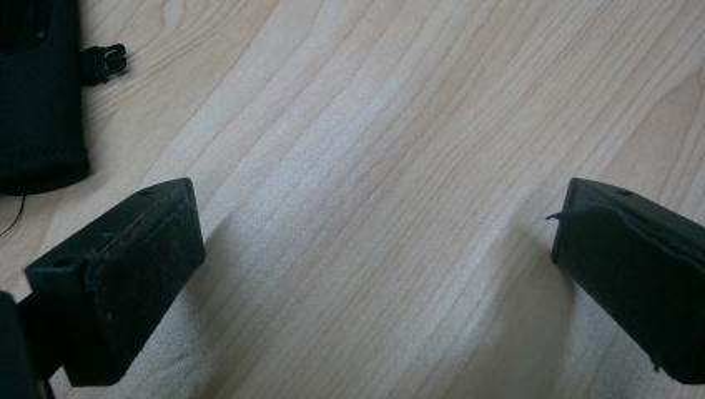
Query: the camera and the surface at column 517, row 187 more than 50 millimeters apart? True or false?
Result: True
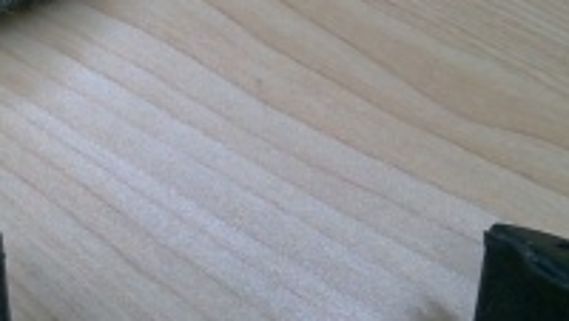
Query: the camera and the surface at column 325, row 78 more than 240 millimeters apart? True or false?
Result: False
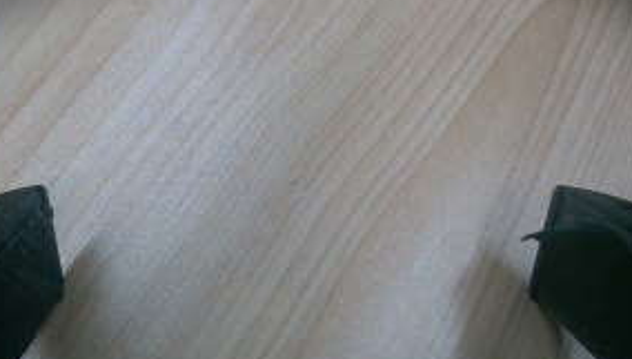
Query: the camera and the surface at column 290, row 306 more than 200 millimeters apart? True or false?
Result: False
